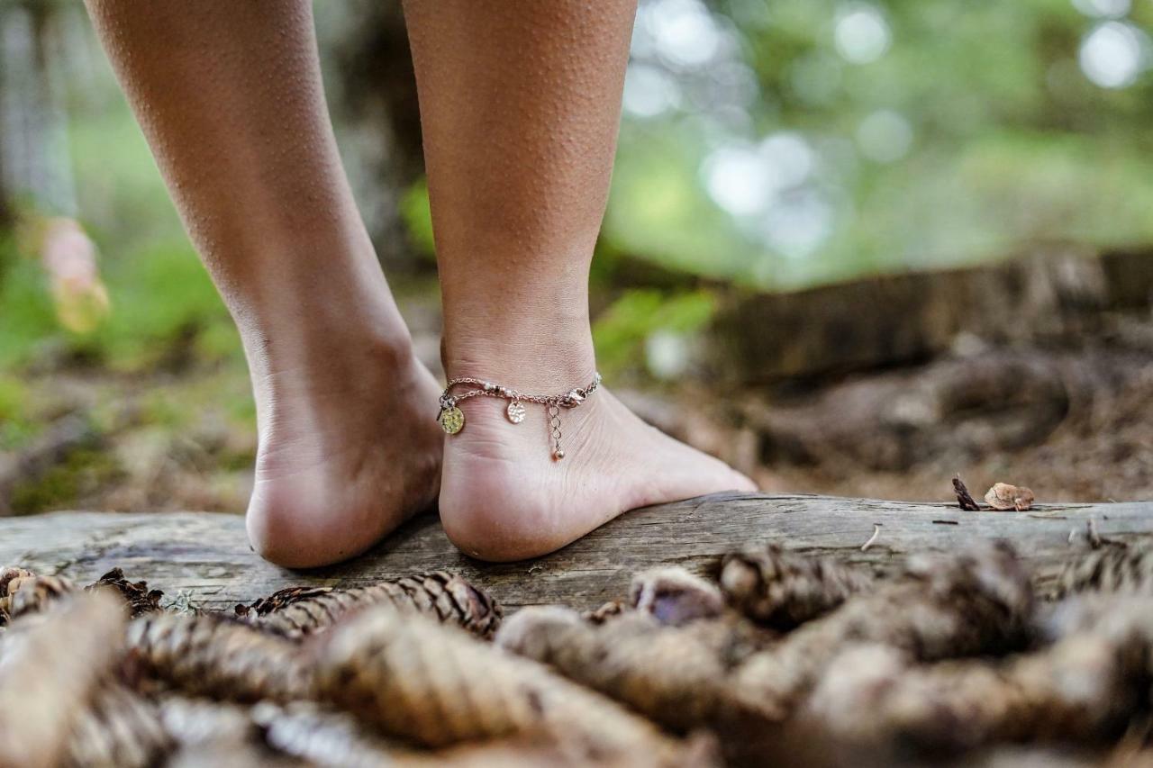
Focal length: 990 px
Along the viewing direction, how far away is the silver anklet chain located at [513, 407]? 18.6 inches
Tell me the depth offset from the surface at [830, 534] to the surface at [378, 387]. 3.9 inches
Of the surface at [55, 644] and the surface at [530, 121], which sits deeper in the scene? The surface at [530, 121]
